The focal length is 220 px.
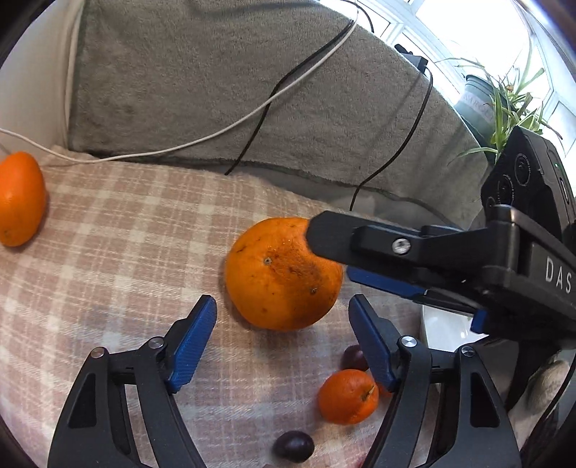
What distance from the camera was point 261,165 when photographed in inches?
9.05

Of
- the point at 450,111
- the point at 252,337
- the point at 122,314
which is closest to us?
the point at 122,314

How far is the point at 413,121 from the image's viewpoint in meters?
0.195

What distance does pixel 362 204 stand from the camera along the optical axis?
29.9cm

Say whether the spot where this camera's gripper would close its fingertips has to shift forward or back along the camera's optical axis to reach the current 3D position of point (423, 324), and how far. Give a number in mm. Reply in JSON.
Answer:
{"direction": "forward", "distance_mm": 38}

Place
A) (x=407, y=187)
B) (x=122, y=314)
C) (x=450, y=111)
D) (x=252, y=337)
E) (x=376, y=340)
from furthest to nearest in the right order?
(x=407, y=187), (x=450, y=111), (x=252, y=337), (x=122, y=314), (x=376, y=340)

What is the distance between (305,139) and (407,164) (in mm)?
146

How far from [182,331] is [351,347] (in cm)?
12.4

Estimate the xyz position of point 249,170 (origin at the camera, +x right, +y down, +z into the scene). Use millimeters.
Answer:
(-37, -74, 230)

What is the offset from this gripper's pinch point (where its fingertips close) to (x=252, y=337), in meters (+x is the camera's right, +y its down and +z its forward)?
(-0.020, 0.030, 0.004)

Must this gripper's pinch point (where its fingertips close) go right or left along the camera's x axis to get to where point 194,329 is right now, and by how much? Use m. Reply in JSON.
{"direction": "left", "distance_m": 0.038}

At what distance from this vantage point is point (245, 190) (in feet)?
0.681

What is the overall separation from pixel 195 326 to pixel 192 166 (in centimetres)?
17.9

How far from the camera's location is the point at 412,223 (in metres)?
0.349

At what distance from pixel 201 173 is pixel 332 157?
141 mm

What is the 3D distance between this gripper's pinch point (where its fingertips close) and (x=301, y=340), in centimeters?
4.3

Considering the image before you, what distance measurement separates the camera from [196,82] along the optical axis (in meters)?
0.147

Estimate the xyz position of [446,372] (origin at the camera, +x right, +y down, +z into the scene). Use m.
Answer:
(0.060, 0.049, 0.053)

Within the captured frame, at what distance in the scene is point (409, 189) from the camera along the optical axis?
28.8 centimetres

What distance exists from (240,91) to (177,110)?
0.205 feet

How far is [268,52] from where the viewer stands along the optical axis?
13.4cm

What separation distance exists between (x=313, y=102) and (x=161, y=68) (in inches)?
5.72

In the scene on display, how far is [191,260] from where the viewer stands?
14.7cm

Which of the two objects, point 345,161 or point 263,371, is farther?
point 345,161

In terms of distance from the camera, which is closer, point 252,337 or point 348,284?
point 252,337

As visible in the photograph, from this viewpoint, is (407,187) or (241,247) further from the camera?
(407,187)

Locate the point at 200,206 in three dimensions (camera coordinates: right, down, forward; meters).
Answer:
(-0.070, -0.027, 0.177)
